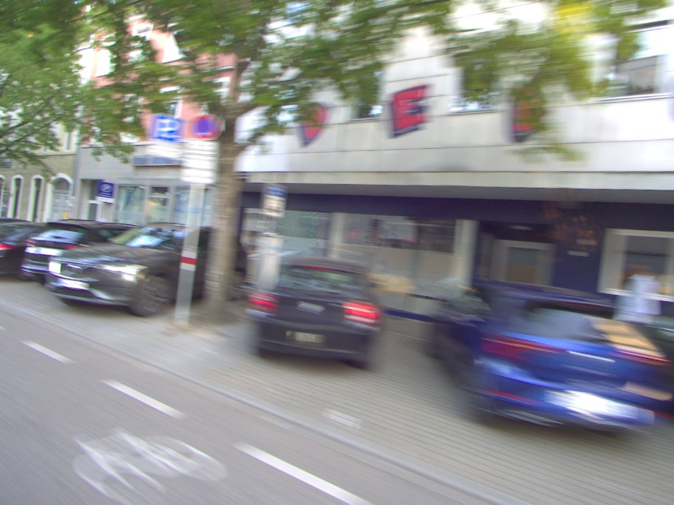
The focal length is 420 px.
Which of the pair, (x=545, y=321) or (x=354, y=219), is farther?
(x=354, y=219)

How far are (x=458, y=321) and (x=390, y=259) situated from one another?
19.2 feet

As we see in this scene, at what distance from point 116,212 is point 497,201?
52.7ft

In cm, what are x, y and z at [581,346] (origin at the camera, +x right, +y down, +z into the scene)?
(228, 84, 378)

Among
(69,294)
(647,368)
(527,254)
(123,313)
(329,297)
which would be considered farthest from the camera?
(527,254)

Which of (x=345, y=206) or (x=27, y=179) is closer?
(x=345, y=206)

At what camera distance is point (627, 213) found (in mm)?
8204

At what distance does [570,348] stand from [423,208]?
23.3 ft

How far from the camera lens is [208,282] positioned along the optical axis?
7.62 metres

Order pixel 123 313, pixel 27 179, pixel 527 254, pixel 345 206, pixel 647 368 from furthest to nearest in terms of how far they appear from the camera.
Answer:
pixel 27 179, pixel 345 206, pixel 527 254, pixel 123 313, pixel 647 368

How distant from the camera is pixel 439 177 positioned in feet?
28.8

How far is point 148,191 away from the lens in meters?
17.2

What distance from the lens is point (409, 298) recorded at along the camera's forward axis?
10.7 meters

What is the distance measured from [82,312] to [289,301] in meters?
4.80

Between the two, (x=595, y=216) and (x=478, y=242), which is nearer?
(x=595, y=216)

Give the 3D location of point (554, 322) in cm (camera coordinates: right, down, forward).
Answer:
(222, 69, 414)

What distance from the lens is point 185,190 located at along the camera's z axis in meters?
16.2

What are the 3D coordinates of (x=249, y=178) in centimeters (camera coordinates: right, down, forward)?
(-246, -200, 1185)

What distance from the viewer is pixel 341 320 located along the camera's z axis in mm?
5143

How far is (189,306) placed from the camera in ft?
30.9

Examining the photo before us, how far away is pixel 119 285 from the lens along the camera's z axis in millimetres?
7148

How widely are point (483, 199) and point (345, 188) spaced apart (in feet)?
11.1

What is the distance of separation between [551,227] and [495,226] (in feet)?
4.57
